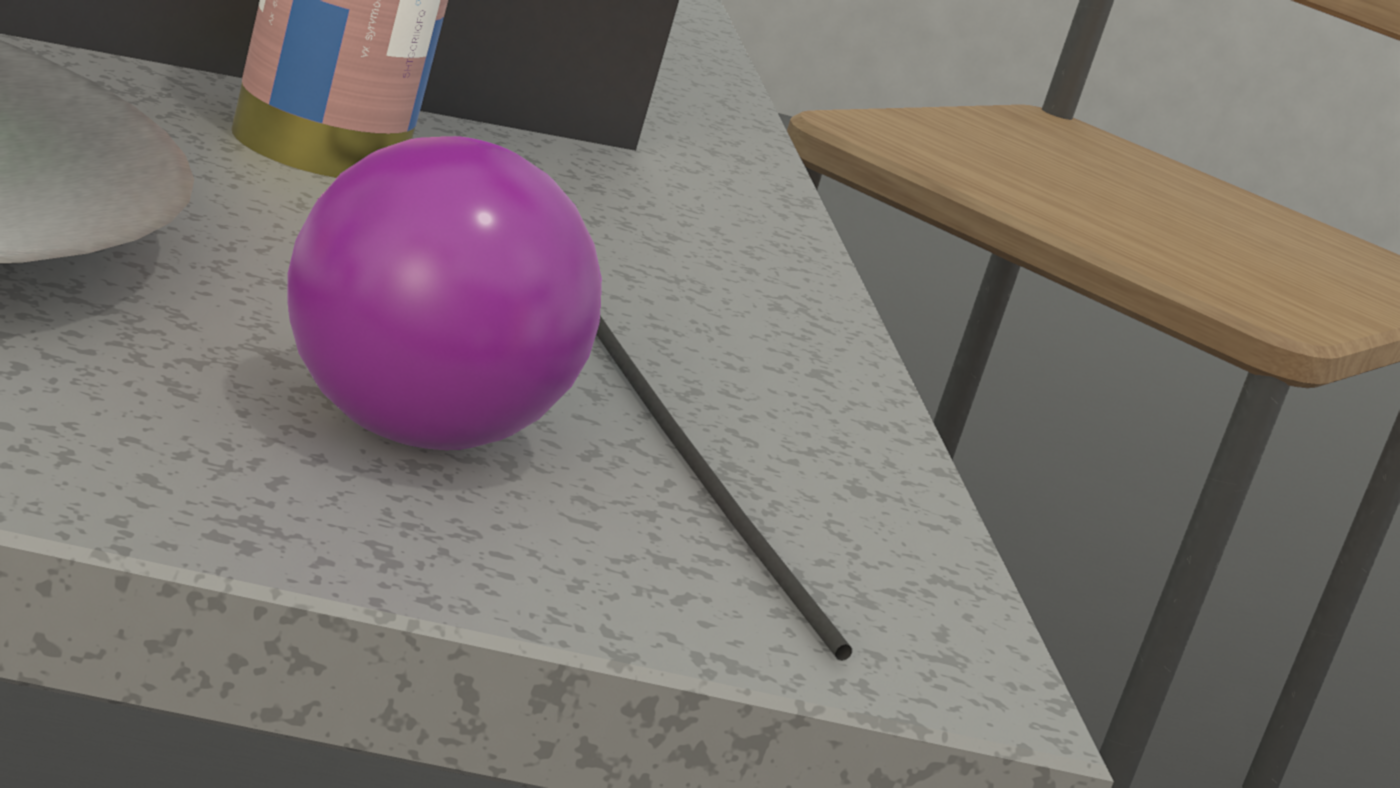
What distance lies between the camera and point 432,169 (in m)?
0.474

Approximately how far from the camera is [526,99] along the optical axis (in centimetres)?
77.7

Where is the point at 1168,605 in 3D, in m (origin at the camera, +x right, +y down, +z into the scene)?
(0.312, 0.141, 1.550)

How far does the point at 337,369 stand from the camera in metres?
0.476

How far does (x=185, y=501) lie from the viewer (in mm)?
446

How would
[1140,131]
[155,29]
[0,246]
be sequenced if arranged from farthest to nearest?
[1140,131], [155,29], [0,246]

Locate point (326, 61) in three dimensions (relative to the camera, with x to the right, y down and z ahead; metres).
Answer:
(-0.105, -0.094, 0.656)

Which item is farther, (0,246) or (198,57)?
(198,57)

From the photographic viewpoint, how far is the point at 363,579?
1.432 feet

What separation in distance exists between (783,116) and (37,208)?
11.031ft

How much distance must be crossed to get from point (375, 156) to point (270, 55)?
19.1 centimetres

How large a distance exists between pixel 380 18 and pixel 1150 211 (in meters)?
1.154

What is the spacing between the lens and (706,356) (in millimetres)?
616

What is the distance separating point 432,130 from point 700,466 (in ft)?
0.833

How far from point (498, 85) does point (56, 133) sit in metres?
0.208

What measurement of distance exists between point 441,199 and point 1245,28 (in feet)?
11.988

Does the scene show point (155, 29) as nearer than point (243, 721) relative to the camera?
No

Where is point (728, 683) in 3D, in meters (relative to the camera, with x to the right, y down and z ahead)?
(0.005, 0.055, 0.440)

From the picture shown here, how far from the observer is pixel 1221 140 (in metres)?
4.012

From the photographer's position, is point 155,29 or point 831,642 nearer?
point 831,642

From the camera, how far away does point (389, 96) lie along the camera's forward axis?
2.185 feet

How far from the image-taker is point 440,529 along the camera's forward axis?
1.532ft

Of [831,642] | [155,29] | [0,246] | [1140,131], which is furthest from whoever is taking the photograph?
[1140,131]
